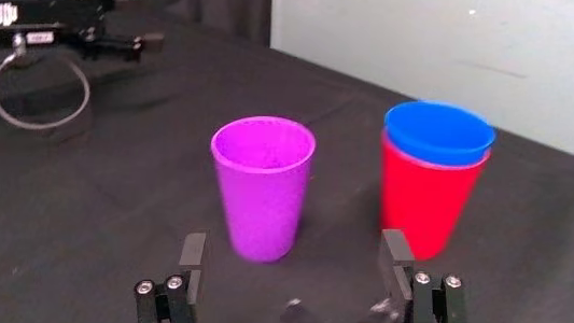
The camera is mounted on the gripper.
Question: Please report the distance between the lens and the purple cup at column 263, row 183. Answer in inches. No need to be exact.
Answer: The z-distance from the camera to the purple cup at column 263, row 183 is 10 in.

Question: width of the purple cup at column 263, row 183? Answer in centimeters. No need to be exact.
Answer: A gripper closing on the purple cup at column 263, row 183 needs an opening of about 5 cm.

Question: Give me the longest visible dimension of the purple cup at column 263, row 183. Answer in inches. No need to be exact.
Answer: In the real world, the longest dimension of the purple cup at column 263, row 183 is about 4 in.

